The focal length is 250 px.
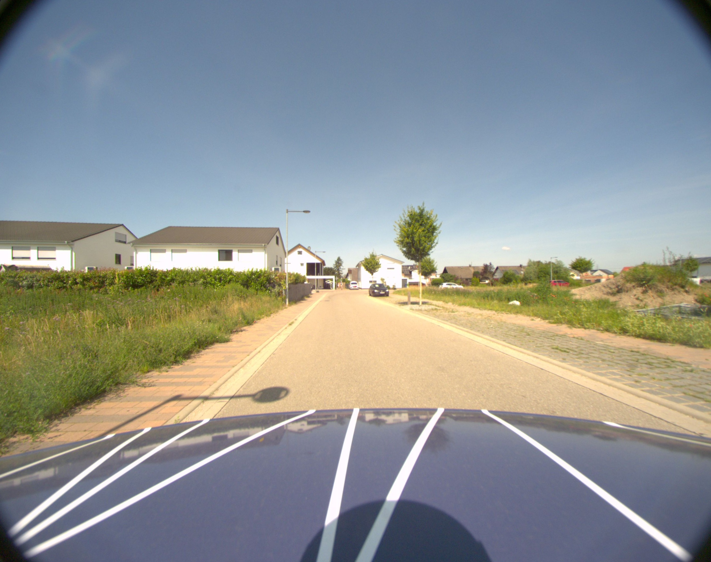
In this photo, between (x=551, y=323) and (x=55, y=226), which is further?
(x=55, y=226)

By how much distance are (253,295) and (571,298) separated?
16470 mm

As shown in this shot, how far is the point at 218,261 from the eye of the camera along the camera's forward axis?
2794 centimetres

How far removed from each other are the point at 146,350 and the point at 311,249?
179ft

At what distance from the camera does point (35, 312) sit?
9956 mm

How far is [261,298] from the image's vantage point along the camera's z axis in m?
14.1

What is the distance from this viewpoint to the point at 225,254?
2809 centimetres

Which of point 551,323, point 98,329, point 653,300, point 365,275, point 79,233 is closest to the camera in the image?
point 98,329

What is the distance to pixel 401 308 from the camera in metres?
14.5

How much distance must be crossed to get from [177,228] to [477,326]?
37507 millimetres

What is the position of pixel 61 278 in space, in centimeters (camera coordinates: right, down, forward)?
(-1795, -29, 1515)

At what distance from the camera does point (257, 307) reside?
1259cm

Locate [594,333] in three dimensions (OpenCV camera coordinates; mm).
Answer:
(6357, 1332, 6671)

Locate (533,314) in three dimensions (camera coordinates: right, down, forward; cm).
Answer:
(719, 122, 1016)

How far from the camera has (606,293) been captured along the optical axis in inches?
473

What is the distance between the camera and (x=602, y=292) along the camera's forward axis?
12283mm

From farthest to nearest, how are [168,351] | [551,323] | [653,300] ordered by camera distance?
[653,300] → [551,323] → [168,351]

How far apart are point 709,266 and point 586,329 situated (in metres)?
98.4

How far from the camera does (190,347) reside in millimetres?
5552

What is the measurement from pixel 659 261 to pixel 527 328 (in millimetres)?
9079

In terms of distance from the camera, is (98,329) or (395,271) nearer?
(98,329)

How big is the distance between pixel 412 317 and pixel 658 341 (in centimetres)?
720
